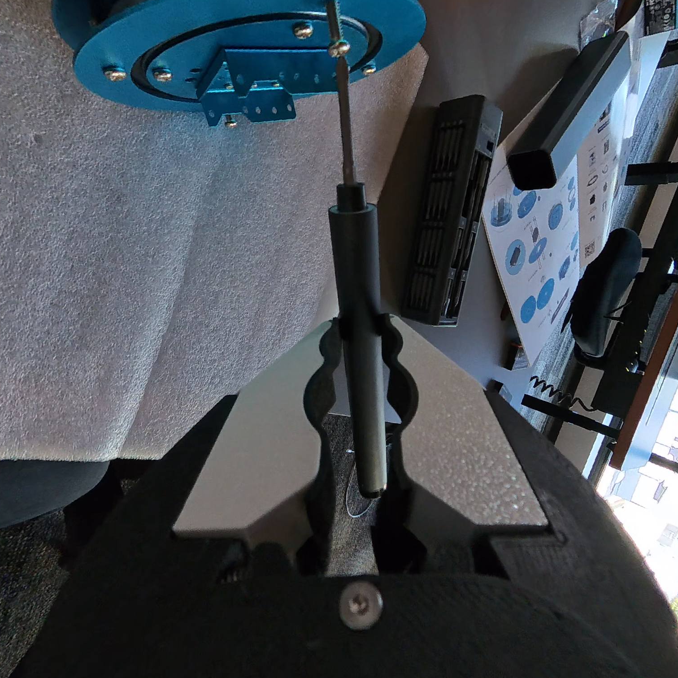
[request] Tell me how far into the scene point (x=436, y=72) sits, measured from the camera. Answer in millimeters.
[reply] Roughly 277 mm.
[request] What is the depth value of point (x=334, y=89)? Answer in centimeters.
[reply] Roughly 14.4 cm from the viewpoint.
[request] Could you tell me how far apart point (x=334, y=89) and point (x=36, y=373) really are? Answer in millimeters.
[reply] About 176 mm apart.
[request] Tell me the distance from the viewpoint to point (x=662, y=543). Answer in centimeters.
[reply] Approximately 236.6 cm.
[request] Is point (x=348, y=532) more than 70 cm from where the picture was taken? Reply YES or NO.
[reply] YES
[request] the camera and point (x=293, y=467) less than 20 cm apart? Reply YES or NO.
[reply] YES
